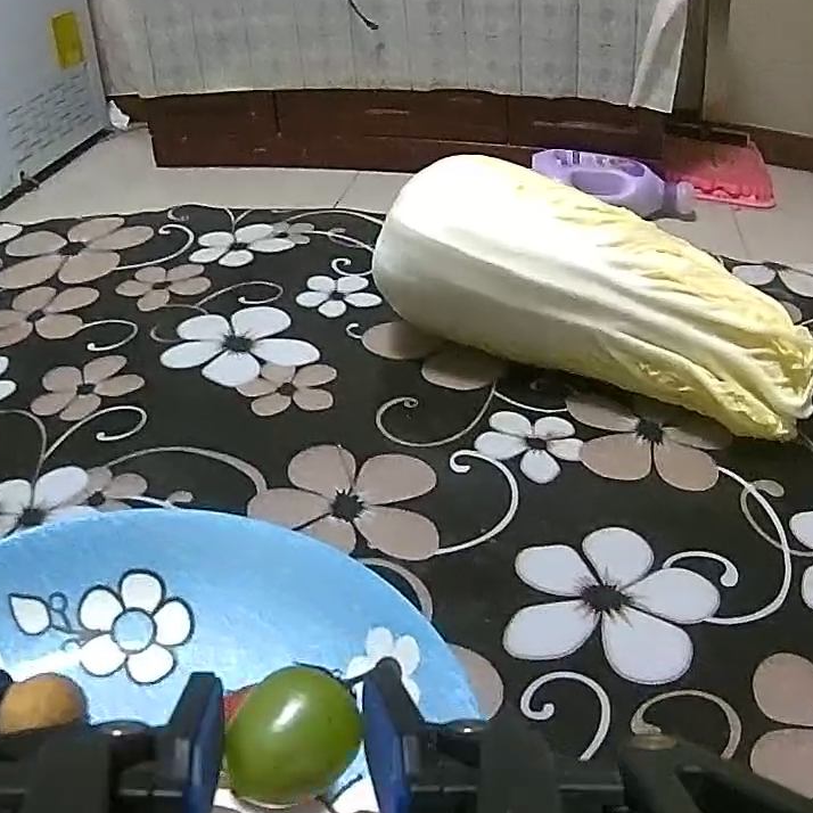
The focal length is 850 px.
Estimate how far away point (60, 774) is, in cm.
8.5
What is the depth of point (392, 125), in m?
1.660
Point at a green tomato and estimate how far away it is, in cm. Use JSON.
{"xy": [292, 737], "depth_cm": 13.3}
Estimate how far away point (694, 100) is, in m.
1.669
